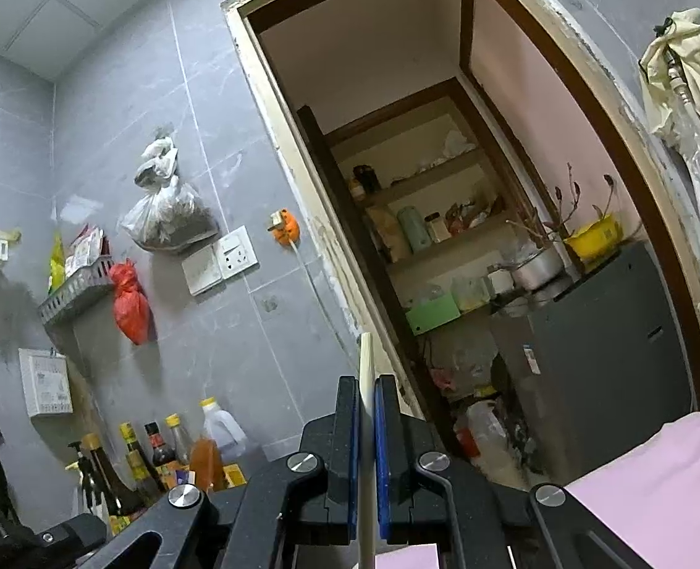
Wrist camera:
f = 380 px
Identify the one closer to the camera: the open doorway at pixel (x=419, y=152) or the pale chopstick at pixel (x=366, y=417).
the pale chopstick
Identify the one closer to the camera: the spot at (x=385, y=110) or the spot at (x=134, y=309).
the spot at (x=134, y=309)
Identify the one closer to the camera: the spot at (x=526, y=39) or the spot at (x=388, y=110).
the spot at (x=526, y=39)
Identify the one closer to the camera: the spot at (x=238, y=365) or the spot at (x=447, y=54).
the spot at (x=238, y=365)
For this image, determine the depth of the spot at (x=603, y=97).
638 mm
